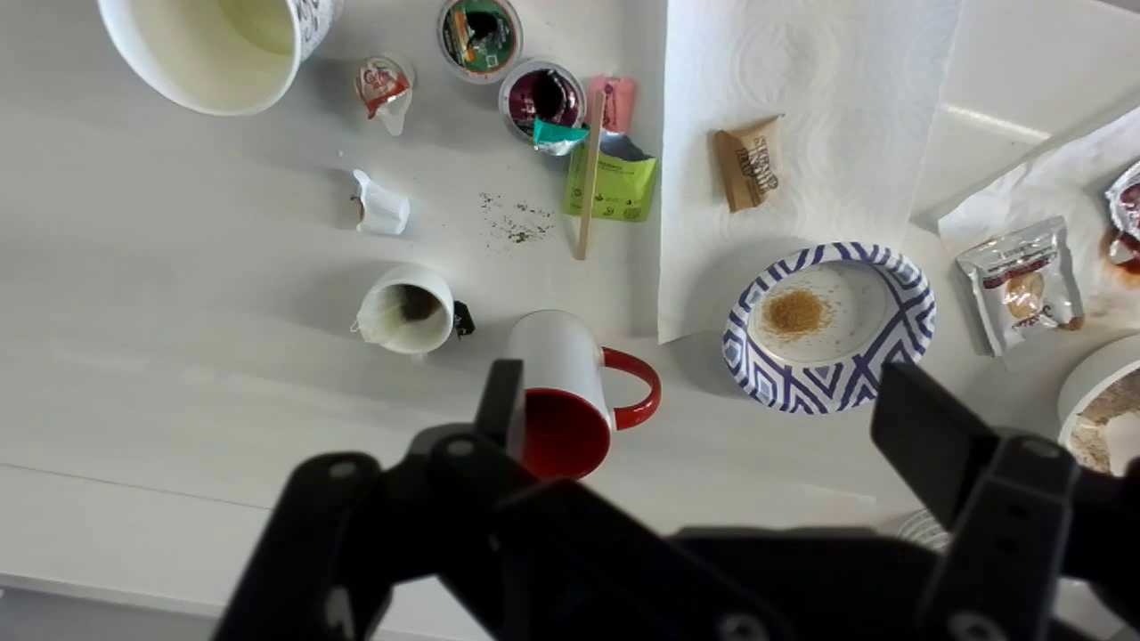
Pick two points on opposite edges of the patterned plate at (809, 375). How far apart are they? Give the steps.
Actual span ≈ 14.7 cm
Edges: (749, 394), (907, 259)
Apparent span = sqrt((907 - 749)^2 + (394 - 259)^2) = 208 px
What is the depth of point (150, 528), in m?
0.666
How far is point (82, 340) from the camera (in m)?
0.533
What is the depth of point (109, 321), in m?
0.522
